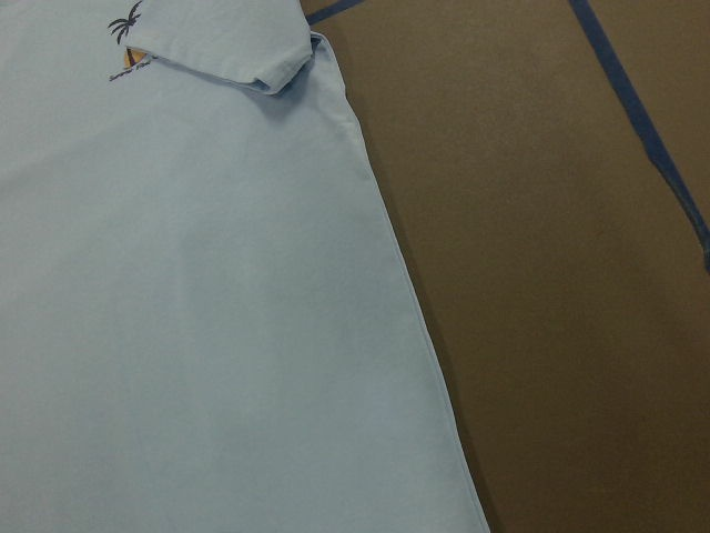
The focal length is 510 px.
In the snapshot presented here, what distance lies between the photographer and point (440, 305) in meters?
0.288

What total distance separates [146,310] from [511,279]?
0.235 meters

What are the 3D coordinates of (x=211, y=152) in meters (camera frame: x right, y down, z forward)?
(-0.103, -0.080, 0.364)

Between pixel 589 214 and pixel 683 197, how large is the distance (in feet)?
0.153

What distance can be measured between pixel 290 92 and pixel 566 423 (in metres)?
0.271

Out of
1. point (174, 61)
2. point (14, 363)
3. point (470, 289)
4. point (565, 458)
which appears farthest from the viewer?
point (174, 61)

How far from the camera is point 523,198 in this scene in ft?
0.960

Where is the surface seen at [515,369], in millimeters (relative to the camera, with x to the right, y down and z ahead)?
(83, 55, 268)

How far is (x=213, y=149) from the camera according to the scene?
0.364 m

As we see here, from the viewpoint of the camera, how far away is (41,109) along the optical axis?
43.0 cm

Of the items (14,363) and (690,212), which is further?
(14,363)

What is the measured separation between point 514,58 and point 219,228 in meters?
0.218

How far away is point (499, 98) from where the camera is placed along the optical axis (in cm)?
31.4

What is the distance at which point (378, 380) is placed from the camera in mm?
285

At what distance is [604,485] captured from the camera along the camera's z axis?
243 mm

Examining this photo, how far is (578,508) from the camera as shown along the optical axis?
0.797ft

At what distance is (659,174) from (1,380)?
443 mm

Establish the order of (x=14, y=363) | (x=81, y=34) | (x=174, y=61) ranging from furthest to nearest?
(x=81, y=34), (x=174, y=61), (x=14, y=363)

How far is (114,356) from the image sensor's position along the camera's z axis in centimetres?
34.0

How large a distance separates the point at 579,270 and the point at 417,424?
0.390ft

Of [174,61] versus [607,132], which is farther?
[174,61]

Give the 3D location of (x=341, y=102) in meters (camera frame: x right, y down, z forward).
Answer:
(-0.010, -0.109, 0.344)

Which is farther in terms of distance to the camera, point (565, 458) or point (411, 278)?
point (411, 278)
